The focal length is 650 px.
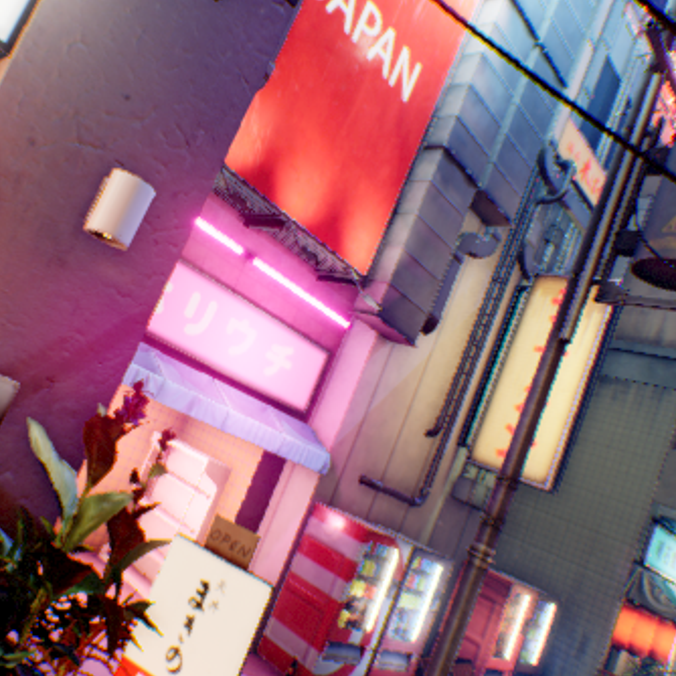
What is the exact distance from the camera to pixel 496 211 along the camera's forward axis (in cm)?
1017

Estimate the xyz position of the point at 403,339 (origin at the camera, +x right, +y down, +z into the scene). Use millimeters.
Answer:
(812, 0, 8992)

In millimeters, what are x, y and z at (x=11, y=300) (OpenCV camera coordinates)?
(-2006, -229, 3685)

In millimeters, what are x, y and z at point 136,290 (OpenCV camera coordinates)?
(-1413, -333, 4327)

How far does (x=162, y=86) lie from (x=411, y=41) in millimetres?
5160

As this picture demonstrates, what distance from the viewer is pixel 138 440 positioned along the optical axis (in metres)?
9.55

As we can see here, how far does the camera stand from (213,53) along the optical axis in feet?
14.6

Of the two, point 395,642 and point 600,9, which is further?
point 600,9

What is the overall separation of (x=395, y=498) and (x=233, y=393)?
11.9 feet

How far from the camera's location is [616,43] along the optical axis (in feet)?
43.0

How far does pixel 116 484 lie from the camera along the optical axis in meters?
9.39

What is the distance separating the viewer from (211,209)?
7495mm

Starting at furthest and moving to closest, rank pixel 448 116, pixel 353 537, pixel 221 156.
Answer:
pixel 448 116
pixel 353 537
pixel 221 156

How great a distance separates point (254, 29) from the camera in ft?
15.4

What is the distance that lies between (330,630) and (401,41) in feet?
24.1

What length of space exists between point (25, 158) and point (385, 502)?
7.87m

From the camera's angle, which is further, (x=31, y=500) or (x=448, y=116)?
(x=448, y=116)

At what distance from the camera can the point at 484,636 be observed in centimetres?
1136

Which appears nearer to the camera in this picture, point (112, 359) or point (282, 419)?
point (112, 359)

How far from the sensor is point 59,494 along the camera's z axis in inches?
144

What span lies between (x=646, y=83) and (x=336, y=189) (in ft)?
11.7

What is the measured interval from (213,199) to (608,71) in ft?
30.5

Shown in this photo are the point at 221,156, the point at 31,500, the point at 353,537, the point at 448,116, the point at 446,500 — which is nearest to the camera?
the point at 31,500
